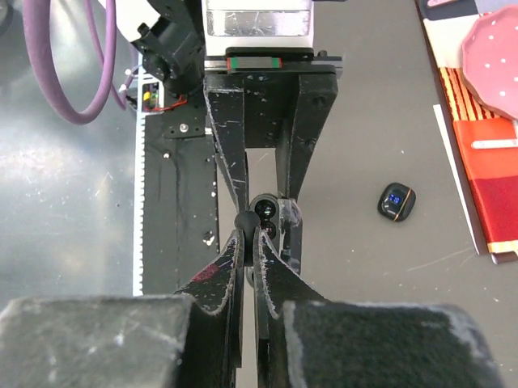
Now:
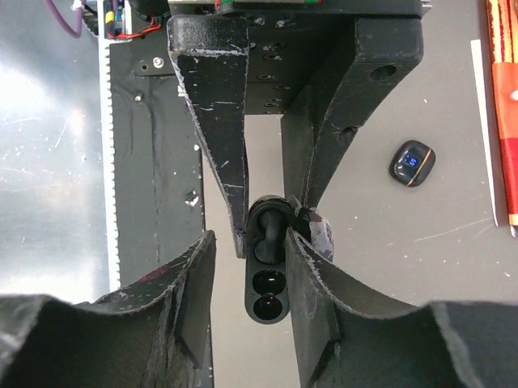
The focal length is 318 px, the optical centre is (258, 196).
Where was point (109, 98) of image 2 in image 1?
[142, 156]
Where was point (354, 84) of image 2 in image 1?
moved
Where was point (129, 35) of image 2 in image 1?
[161, 108]
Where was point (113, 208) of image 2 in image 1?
[140, 247]
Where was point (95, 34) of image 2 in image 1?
[135, 108]
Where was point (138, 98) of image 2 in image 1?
[166, 155]
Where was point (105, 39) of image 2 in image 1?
[142, 112]
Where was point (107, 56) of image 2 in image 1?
[142, 125]
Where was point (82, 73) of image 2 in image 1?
[122, 138]
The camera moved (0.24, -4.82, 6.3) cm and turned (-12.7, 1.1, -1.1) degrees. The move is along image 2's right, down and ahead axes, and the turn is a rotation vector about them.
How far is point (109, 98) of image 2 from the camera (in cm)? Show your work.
Same point in image 1: (142, 156)
Lens distortion: small
Without the rotation = (142, 156) rotated by (12.7, -1.1, 1.1) degrees = (130, 78)
Shift in x = 130 − 109 = 21 px
Pixels from centre = 130 − 258 = -128 px
Depth = (focal length × move right − pixels from centre × move ahead) / shift = (318 × 0.24 − (-128) × 6.3) / 21 = (76.32 − (-806.4)) / 21 = 882.72 / 21 = 42.0 cm
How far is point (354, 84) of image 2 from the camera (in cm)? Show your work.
Same point in image 1: it moved, so can't triangulate
Estimated depth ≈ 10.0 cm
